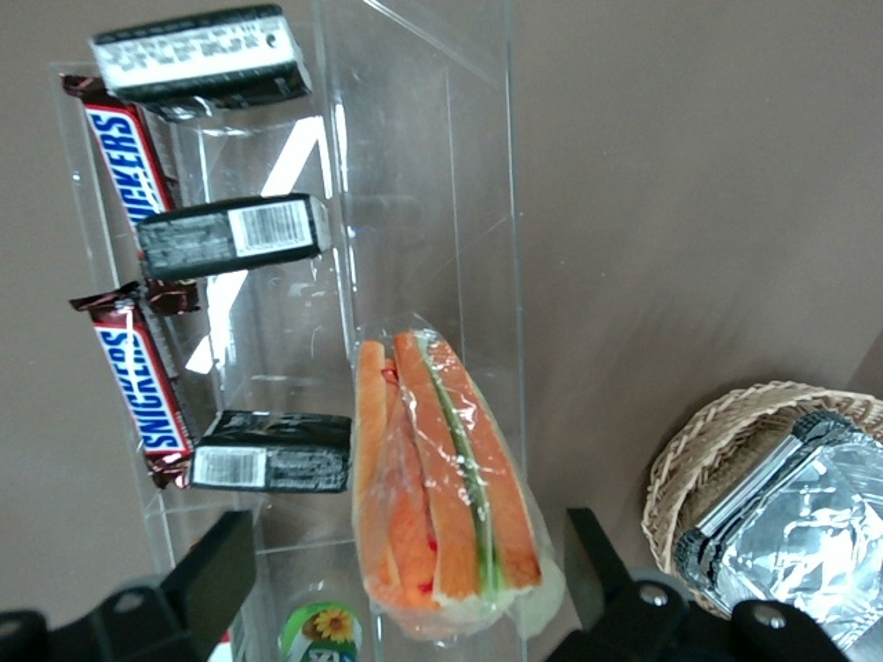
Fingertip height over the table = 23.6 centimeters.
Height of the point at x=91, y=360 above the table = 0.0 centimeters.
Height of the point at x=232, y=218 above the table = 13.5 centimeters.
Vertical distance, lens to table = 37.6 centimeters.
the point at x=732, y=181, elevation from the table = 0.0 centimeters.
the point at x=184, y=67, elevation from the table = 13.5 centimeters.
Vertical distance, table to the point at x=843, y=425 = 7.5 centimeters.
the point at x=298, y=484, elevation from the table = 13.7 centimeters.
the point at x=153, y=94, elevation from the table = 13.1 centimeters.
